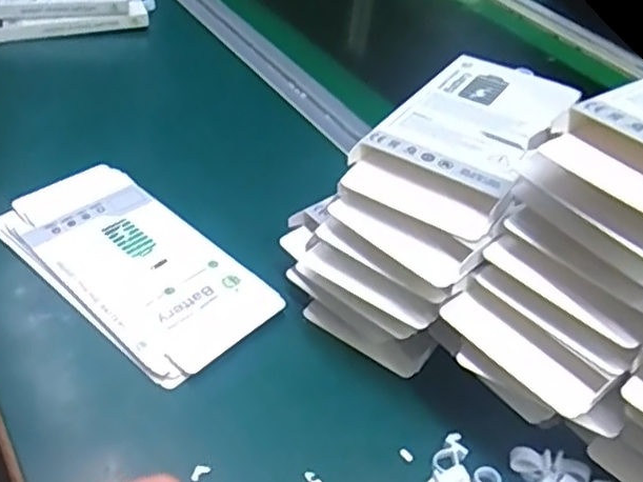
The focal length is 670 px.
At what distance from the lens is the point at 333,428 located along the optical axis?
1.171 feet

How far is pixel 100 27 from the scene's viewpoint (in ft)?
2.077

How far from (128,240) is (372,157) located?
0.560ft

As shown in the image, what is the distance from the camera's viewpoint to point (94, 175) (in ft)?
1.527

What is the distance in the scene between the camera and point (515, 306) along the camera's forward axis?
0.324 meters

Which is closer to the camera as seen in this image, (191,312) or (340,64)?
(191,312)

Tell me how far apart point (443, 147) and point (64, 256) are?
0.777 ft

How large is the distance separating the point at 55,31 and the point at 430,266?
0.480 m

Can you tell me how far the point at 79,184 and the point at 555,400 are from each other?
33.0cm

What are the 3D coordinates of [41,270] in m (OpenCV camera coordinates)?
(-0.171, 0.018, 0.401)

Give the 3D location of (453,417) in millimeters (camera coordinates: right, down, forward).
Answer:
(70, 94, 364)

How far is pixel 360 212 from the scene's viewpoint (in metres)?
0.350

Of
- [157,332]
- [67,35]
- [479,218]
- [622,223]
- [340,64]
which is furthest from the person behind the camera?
[340,64]

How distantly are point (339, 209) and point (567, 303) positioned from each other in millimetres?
117

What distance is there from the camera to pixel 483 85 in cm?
40.6

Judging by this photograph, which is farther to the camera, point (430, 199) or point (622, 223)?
point (430, 199)

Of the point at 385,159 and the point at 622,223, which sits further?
the point at 385,159

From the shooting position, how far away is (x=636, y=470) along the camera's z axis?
1.051 ft

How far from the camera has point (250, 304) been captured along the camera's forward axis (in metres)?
0.397

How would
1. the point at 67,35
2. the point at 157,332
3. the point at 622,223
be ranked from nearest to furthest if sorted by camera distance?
the point at 622,223 < the point at 157,332 < the point at 67,35

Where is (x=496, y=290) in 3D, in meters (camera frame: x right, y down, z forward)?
(0.084, 0.024, 0.329)

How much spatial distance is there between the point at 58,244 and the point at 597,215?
1.015 ft

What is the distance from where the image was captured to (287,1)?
106.9cm
